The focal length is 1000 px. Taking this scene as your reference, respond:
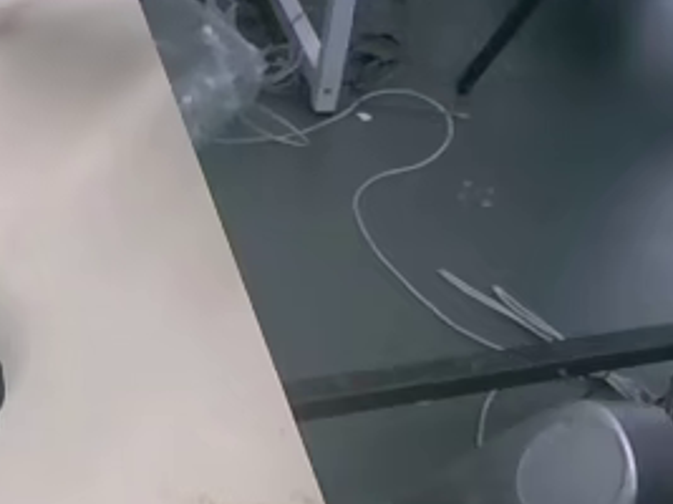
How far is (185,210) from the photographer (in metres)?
0.411

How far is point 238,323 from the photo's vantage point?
1.205ft

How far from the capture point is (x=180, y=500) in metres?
0.305

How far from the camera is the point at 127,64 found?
0.480 meters

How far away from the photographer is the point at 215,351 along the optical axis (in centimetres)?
35.5

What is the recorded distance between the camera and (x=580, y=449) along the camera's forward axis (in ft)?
1.571

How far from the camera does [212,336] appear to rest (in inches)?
14.20
